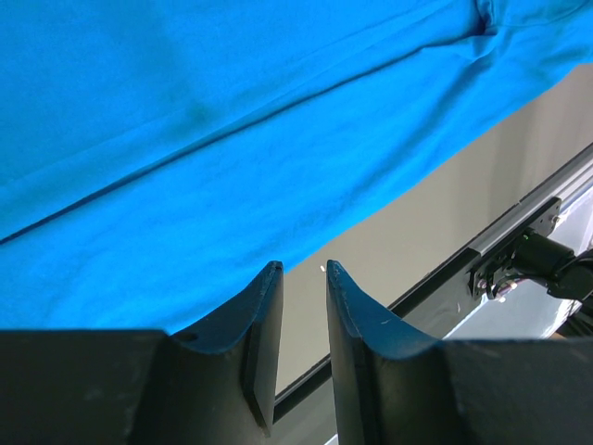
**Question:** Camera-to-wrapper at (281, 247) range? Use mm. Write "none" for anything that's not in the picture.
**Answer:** none

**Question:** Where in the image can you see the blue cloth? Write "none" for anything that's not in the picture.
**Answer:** (232, 139)

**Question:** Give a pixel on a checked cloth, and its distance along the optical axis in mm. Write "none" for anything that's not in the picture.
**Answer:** none

